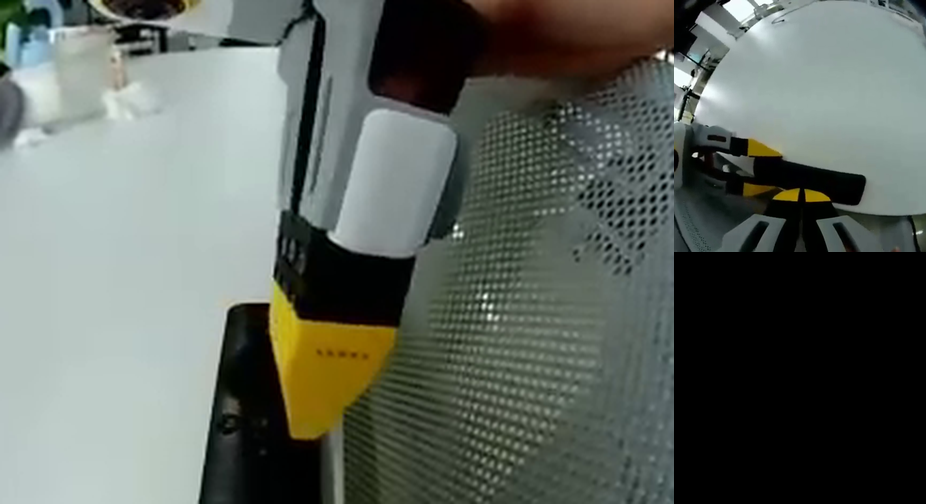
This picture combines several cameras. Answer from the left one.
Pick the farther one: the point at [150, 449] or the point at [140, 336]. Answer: the point at [140, 336]
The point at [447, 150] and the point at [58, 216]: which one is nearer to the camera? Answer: the point at [447, 150]
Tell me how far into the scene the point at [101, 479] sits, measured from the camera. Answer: 12.4cm
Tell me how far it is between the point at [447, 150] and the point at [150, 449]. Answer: 13.5cm
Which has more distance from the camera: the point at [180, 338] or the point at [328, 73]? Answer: the point at [180, 338]
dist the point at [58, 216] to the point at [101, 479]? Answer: 23.2cm
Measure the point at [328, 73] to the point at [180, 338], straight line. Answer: 14.2cm
